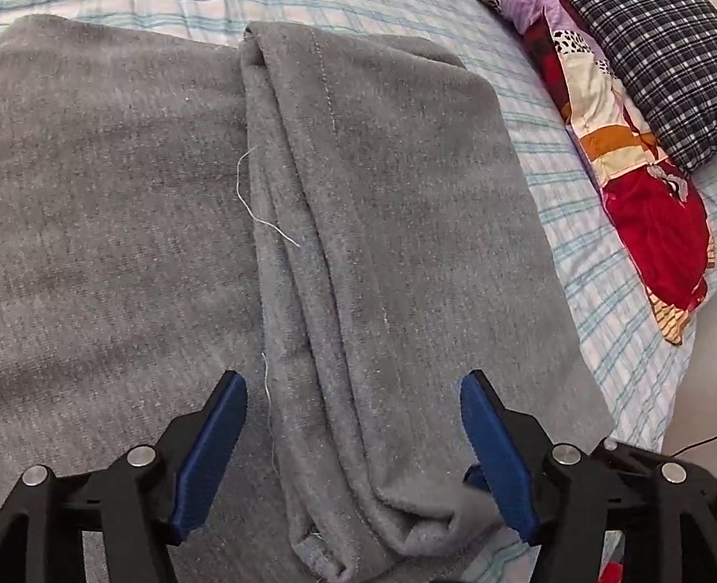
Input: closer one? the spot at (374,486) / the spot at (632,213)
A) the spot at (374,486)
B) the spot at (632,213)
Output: A
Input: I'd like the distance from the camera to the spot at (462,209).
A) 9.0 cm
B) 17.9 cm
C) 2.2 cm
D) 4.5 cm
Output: B
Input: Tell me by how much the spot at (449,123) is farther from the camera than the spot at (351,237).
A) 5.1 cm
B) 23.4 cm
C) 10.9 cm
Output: A
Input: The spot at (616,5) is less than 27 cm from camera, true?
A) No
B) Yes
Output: A
